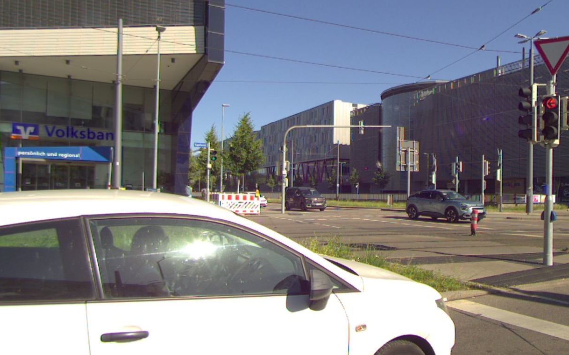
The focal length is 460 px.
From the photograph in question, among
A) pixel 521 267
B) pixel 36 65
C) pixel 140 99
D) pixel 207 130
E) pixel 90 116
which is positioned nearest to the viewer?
pixel 521 267

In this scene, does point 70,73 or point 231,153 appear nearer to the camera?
point 70,73

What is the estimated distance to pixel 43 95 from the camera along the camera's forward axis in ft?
105

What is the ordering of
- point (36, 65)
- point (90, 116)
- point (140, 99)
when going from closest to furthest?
1. point (36, 65)
2. point (140, 99)
3. point (90, 116)

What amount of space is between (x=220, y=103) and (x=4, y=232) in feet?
131

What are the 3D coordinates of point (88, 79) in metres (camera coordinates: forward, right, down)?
(33.04, -13.28, -6.46)

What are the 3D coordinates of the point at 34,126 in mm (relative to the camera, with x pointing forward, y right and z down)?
(31325, -15993, -3167)

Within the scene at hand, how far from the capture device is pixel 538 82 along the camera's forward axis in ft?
28.7

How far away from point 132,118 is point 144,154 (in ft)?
9.42

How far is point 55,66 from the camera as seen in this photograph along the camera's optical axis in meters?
29.9

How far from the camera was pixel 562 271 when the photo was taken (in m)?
7.53

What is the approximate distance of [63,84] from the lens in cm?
3232

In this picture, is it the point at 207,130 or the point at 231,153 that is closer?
the point at 231,153

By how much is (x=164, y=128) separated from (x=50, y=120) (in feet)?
23.5

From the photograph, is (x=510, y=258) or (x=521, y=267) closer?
(x=521, y=267)

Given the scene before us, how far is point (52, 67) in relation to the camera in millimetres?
30296

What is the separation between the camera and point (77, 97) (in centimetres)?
3266

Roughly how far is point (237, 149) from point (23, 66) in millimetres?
14767

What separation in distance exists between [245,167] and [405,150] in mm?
12643

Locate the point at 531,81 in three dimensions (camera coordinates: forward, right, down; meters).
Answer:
(8.82, 4.94, -1.85)

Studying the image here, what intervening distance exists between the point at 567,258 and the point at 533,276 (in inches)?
90.1

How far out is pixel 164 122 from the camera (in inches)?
1530

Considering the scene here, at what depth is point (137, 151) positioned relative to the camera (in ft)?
126
